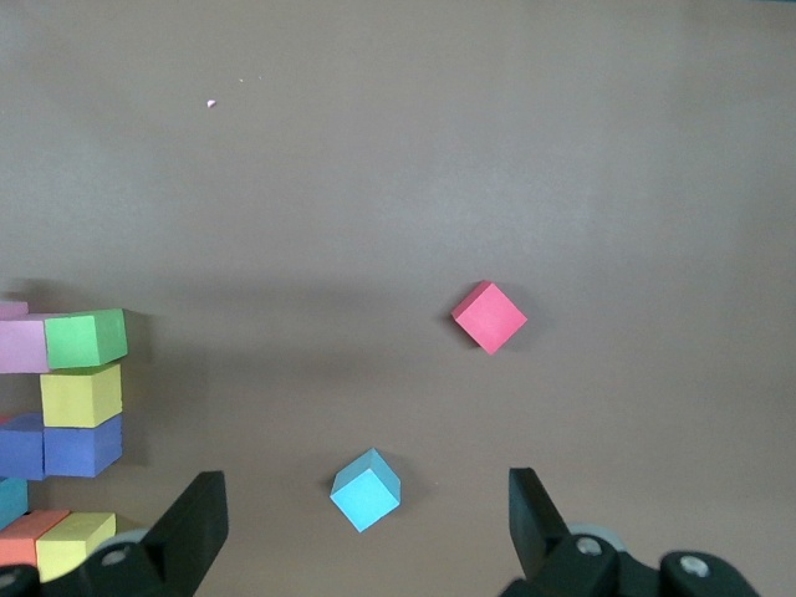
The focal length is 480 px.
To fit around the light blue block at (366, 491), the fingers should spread 75 millimeters.
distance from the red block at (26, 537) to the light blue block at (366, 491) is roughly 412 millimeters
